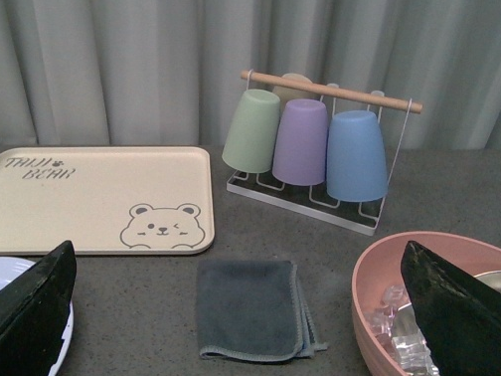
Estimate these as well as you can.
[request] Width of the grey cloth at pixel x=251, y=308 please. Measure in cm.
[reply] 12.4 centimeters
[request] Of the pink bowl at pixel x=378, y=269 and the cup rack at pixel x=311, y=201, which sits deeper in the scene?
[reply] the cup rack
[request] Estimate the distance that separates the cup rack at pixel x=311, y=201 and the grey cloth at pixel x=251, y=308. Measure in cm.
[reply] 22.9 centimeters
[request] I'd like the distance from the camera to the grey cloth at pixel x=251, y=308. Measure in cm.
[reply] 43.3 centimeters
